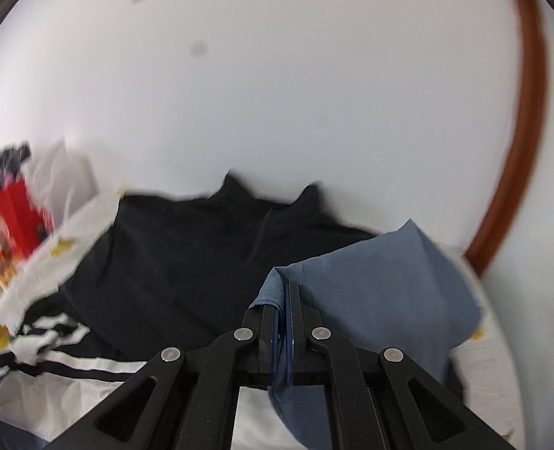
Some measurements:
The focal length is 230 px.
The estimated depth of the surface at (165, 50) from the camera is 35.7 cm.
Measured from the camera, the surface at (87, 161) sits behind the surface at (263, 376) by 42.8 cm.
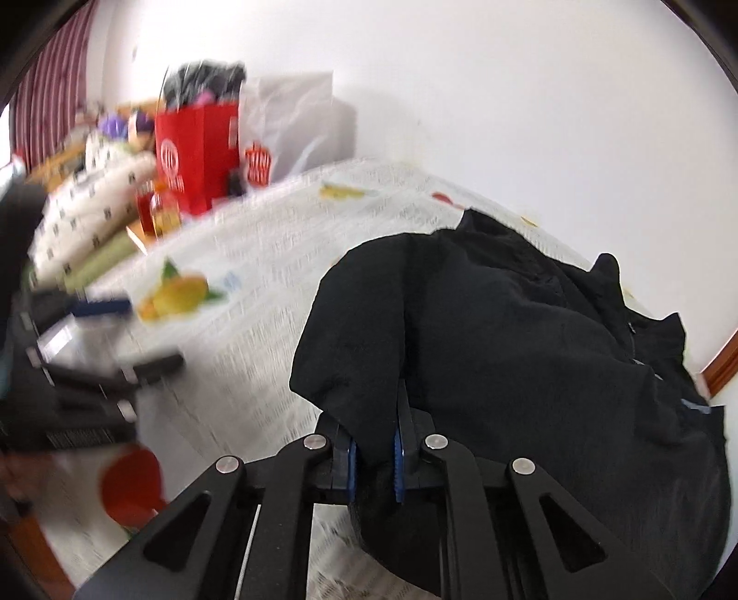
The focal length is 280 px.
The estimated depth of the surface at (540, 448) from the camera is 10.7 cm.
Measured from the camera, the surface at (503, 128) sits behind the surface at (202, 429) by 25.7 cm.
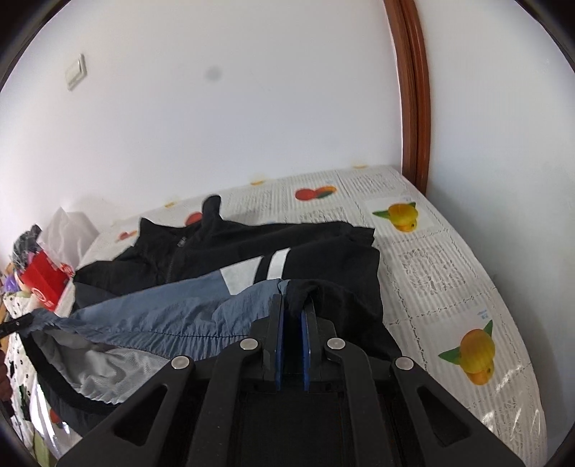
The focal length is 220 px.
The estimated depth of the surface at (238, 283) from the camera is 26.0 cm.
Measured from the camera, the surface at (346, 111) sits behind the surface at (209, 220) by 8.9 cm.
